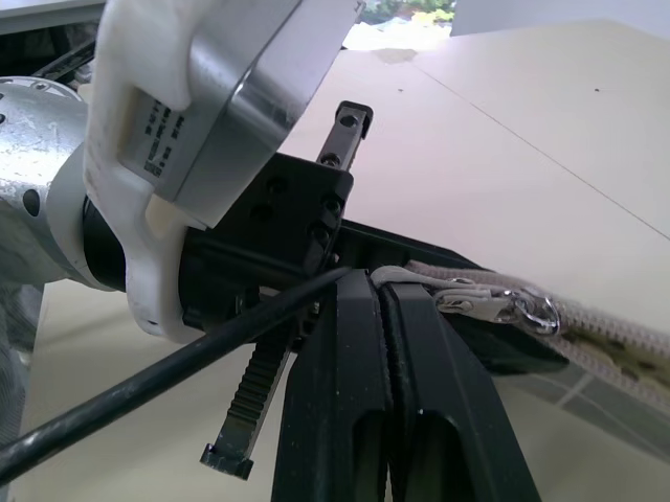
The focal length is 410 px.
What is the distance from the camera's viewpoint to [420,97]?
0.419 metres

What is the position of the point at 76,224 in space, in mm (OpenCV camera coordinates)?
(-72, -7, 115)

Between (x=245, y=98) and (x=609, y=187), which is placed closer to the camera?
(x=245, y=98)

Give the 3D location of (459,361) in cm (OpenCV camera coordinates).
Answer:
(2.0, 1.7, 6.4)

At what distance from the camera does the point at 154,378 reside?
0.069 meters

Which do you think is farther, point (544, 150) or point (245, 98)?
point (544, 150)

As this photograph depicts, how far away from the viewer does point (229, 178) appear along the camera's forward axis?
2.96 inches

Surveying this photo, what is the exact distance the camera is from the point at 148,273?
0.099 metres

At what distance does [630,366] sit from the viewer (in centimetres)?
8.5

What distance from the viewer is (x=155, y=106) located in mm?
72

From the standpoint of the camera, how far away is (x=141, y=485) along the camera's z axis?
0.152 metres

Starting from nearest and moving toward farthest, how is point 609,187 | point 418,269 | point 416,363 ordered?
point 416,363
point 418,269
point 609,187

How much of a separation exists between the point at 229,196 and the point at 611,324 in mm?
81

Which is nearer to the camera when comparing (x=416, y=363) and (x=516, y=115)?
(x=416, y=363)

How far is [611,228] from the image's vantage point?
270 mm

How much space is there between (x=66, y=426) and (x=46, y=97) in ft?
0.347

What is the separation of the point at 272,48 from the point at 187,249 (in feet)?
0.173

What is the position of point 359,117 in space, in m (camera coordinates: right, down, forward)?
(0.011, -0.049, 0.152)

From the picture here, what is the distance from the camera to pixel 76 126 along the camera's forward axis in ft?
0.388

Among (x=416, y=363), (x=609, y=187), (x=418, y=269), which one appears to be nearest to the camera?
(x=416, y=363)

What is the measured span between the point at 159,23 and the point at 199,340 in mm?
54

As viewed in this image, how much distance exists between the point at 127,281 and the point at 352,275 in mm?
58

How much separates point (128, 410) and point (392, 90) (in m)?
0.423
